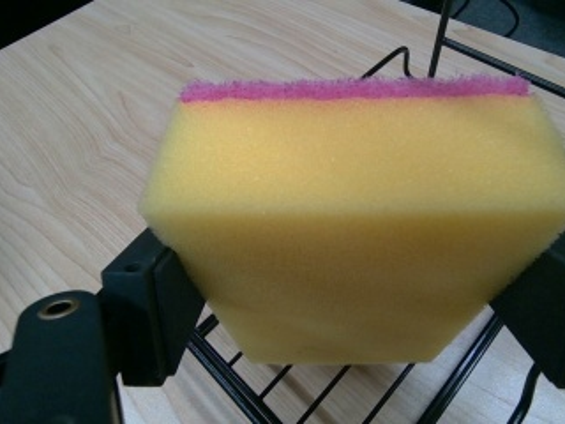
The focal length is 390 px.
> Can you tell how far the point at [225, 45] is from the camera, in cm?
The camera is 34.5 centimetres from the point at [225, 45].
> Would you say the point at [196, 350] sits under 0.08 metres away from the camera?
No
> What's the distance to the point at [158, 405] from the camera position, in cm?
18.6 centimetres, roughly.
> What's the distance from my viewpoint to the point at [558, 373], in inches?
2.6 inches from the camera.
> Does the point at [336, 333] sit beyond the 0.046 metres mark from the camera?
Yes
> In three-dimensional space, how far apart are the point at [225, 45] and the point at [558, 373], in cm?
It comes to 34.5 centimetres.
